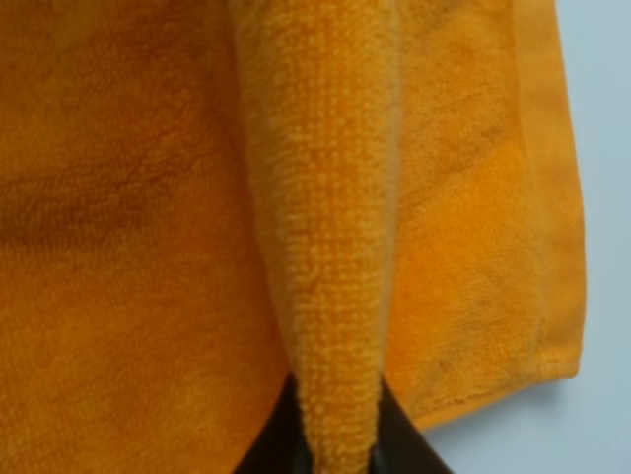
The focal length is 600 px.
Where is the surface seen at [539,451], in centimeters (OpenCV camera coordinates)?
(7.3, 7.0, 20.0)

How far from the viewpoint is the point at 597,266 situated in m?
0.21

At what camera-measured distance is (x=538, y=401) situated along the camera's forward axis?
199 mm

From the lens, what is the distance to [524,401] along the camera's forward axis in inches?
7.72

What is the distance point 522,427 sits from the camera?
0.645ft

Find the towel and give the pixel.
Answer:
(325, 248)

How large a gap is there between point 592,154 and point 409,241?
93 mm

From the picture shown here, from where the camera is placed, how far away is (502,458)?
0.633ft

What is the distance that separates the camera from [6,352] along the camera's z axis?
11.8 centimetres

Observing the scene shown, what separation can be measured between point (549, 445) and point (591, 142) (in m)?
0.10

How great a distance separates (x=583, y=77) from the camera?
0.21 meters

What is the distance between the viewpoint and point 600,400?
0.21m

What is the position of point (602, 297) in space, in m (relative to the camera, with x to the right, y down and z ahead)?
(0.100, 0.021, 0.213)
